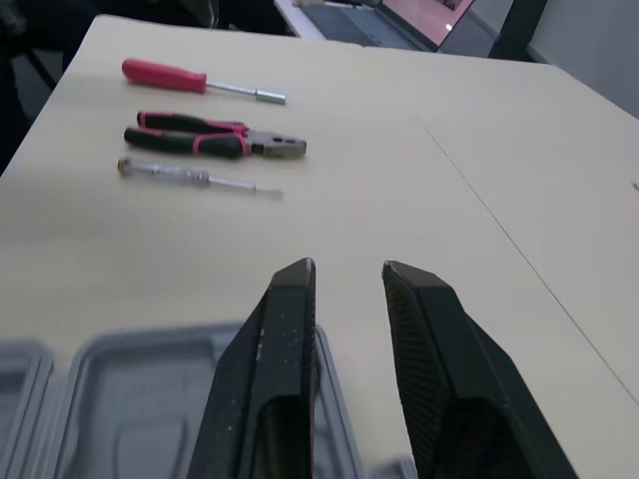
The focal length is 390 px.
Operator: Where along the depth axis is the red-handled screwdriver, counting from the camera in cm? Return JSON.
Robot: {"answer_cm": 40.4}
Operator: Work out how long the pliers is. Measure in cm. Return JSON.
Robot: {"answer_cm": 15.1}
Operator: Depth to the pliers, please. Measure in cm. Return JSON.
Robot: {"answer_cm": 32.9}
